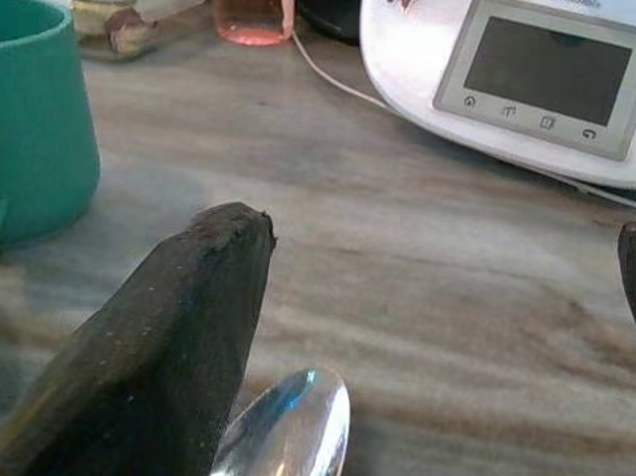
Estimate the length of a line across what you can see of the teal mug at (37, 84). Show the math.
Physical size ≈ 10.4 cm
Opposite edges: (37, 0), (37, 237)
Apparent size = 237 - 0 = 237 px
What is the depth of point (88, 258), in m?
0.235
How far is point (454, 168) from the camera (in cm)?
34.3
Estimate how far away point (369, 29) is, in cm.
36.0
